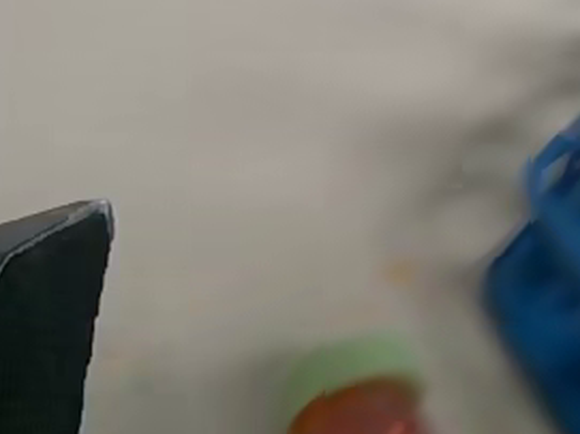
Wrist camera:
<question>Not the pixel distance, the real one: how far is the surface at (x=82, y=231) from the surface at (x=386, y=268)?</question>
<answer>165 millimeters</answer>
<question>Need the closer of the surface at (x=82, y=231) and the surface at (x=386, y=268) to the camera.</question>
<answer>the surface at (x=82, y=231)</answer>
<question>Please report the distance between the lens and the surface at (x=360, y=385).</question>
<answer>197 millimeters</answer>
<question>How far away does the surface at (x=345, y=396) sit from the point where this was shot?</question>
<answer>194 millimeters</answer>
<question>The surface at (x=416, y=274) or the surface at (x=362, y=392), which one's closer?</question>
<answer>the surface at (x=362, y=392)</answer>
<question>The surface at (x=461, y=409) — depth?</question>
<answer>219 millimeters</answer>
